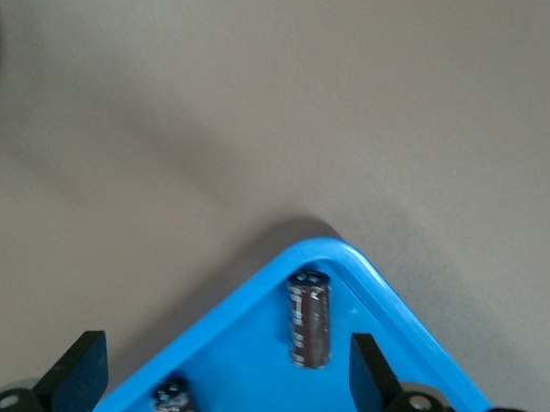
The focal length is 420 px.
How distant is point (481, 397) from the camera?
0.281 m

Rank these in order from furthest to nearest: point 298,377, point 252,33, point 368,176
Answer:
point 298,377 → point 368,176 → point 252,33

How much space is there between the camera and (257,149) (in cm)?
27.9

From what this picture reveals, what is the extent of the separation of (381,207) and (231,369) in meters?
0.162

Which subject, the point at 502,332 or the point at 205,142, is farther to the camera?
the point at 502,332

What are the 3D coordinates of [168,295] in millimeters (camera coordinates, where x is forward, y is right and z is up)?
(297, -77, -64)

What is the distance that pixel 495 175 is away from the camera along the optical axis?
293 mm

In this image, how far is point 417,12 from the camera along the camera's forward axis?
26.8 cm

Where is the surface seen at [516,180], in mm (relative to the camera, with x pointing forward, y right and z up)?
(295, 168, 18)

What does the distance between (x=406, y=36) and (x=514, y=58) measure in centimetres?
7.4

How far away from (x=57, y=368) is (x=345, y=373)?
0.240 meters

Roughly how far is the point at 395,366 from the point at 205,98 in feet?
0.781

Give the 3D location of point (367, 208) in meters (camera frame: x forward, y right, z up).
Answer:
(0.292, 0.064, -0.002)

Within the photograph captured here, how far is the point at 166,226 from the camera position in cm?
28.6

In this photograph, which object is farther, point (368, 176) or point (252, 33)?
point (368, 176)

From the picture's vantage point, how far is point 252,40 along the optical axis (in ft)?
0.869

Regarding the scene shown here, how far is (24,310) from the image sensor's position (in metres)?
0.292

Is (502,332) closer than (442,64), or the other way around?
(442,64)

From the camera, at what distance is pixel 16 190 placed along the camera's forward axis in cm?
27.5

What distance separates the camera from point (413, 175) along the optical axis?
0.950 feet

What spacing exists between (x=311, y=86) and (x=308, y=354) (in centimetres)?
17.8

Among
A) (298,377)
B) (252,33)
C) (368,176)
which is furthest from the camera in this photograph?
(298,377)
